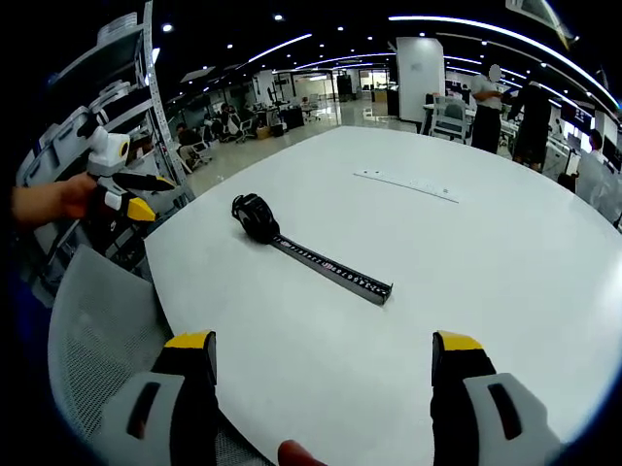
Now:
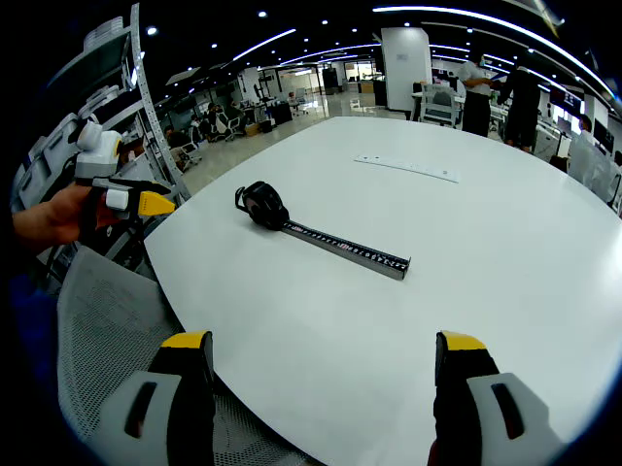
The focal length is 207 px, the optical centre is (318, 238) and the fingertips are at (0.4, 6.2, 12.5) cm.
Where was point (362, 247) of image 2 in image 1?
[346, 268]
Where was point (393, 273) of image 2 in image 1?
[373, 298]
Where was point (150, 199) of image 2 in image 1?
[135, 207]
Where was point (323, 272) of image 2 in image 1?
[306, 290]
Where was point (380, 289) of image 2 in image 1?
[360, 313]
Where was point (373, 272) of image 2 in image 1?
[355, 295]
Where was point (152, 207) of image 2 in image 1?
[137, 214]
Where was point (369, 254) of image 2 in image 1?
[352, 277]
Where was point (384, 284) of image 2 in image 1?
[364, 308]
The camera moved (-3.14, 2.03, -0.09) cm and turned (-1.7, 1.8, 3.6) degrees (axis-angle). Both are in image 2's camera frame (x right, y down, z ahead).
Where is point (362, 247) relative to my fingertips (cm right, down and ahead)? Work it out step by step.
In image 1: (346, 268)
Lens distortion: small
Without the rotation = (346, 268) rotated by (1.7, -1.8, -3.6) degrees = (341, 260)
Parallax in x = 341 - 362 = -21 px
Pixels from centre = 341 - 318 = 23 px
Depth = (focal length * move right - pixels from centre * move ahead) / parallax = (207 * (-3.14) - 23 * (-0.09)) / (-21) = (-649.98 - (-2.07)) / (-21) = -647.91 / (-21) = 30.9 cm
Right of the camera = (x - centre x) * depth / focal length = (362 - 318) * 30.9 / 207 = 6.6 cm
Down from the camera = (y - centre y) * depth / focal length = (247 - 238) * 30.9 / 207 = 1.3 cm
Offset = (right, down, depth) - fingertips = (6.6, 1.3, 30.9) - (0.4, 6.2, 12.5) = (6.2, -4.9, 18.4) cm
Between the fingers? no
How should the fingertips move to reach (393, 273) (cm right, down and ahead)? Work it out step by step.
In image 1: (373, 298)
Lens distortion: small
Without the rotation = (373, 298) rotated by (1.7, -1.8, -3.6) degrees = (369, 288)
Parallax in x = 369 - 393 = -24 px
Pixels from centre = 369 - 318 = 51 px
Depth = (focal length * move right - pixels from centre * move ahead) / parallax = (207 * (-3.14) - 51 * (-0.09)) / (-24) = (-649.98 - (-4.59)) / (-24) = -645.39 / (-24) = 26.9 cm
Right of the camera ≈ 10.2 cm
Down from the camera ≈ 4.8 cm
Offset = (right, down, depth) - fingertips = (10.2, 4.8, 26.9) - (0.4, 6.2, 12.5) = (9.8, -1.4, 14.4) cm
Between the fingers? no
